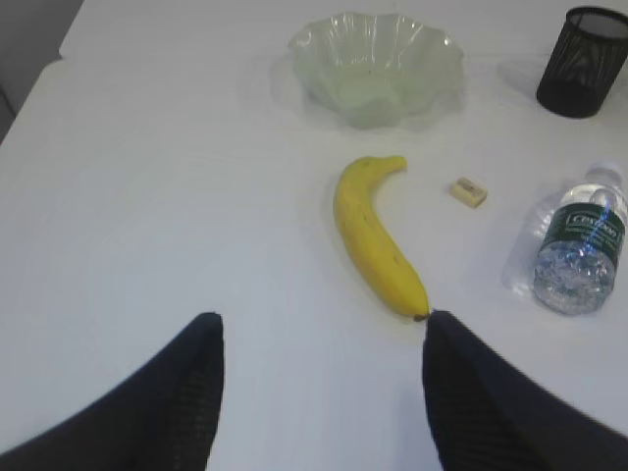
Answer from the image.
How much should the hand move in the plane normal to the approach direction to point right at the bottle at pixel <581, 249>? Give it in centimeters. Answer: 21 cm to the right, 9 cm down
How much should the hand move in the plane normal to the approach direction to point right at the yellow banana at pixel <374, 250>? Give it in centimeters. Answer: 5 cm to the right, 10 cm down
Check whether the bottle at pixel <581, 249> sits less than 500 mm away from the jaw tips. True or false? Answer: true
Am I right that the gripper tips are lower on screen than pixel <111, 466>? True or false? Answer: false
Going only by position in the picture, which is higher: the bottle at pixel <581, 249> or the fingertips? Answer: the bottle at pixel <581, 249>
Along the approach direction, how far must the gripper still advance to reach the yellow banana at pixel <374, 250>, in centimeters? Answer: 27 cm
